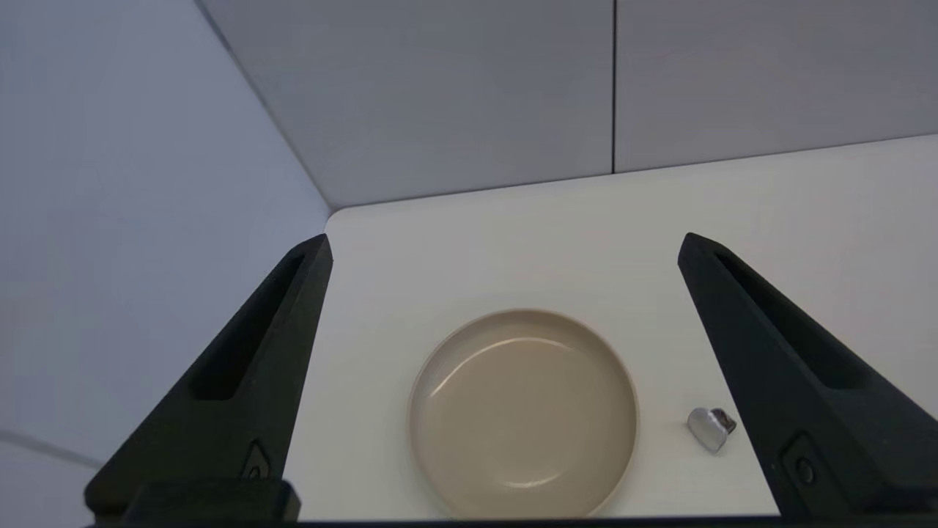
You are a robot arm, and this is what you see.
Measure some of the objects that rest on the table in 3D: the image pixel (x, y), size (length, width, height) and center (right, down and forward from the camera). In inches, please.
1. small silver metal object: [711, 427], [1.3, 1.1, 1.1], [8.2, 5.5, 15.6] in
2. beige plate: [517, 413], [8.1, 7.4, 0.9], [1.9, 5.4, 17.7] in

